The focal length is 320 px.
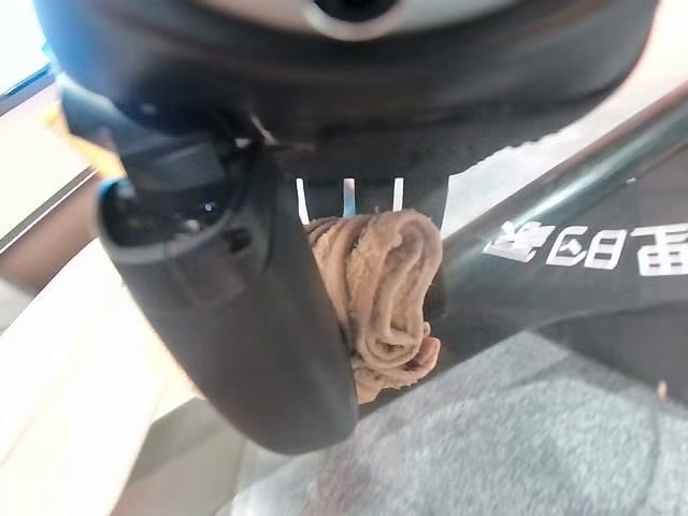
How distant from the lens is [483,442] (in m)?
0.397

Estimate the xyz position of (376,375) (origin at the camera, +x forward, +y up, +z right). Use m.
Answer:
(0.091, -0.030, 0.009)

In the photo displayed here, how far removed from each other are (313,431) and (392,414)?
45.6 centimetres

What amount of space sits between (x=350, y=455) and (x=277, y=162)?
1.719ft

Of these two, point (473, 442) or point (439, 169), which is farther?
point (473, 442)

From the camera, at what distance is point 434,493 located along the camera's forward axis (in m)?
0.393

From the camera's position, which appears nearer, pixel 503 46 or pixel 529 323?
pixel 503 46

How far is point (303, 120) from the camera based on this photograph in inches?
2.04

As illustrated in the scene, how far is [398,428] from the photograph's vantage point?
18.55 inches

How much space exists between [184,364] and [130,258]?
24 mm

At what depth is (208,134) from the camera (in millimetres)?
49

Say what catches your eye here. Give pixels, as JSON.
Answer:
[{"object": "cloth", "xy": [383, 284]}]

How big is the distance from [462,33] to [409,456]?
49.3cm

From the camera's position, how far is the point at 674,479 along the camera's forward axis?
283 mm

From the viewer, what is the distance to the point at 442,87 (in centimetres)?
4.7

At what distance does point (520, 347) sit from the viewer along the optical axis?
1.438ft

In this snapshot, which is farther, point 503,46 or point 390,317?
point 390,317

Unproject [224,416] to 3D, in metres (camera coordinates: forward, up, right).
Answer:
(0.073, -0.033, -0.027)
